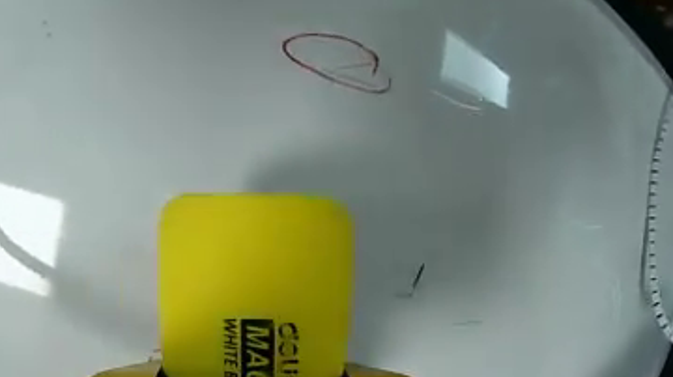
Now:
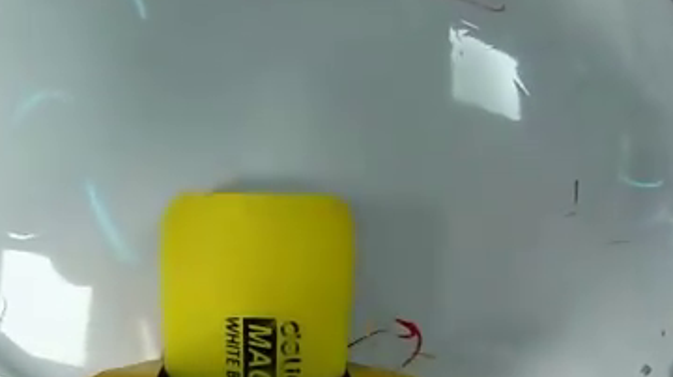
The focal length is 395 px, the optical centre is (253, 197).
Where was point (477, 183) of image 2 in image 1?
hidden
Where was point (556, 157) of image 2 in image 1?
[399, 244]
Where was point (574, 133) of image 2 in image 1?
[433, 220]
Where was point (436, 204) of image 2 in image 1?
hidden
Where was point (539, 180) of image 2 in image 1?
[371, 263]
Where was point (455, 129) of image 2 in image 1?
hidden
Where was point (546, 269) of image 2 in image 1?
[363, 338]
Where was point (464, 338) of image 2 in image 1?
out of view
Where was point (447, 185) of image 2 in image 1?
hidden
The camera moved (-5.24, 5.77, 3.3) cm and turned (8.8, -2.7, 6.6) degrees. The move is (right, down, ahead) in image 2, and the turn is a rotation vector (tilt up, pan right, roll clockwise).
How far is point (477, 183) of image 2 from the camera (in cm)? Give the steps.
In image 1: hidden, so can't triangulate
Depth ≈ 13.2 cm
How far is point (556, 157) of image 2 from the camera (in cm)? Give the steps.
In image 1: (399, 244)
Lens distortion: too large to triangulate
Depth ≈ 13.6 cm
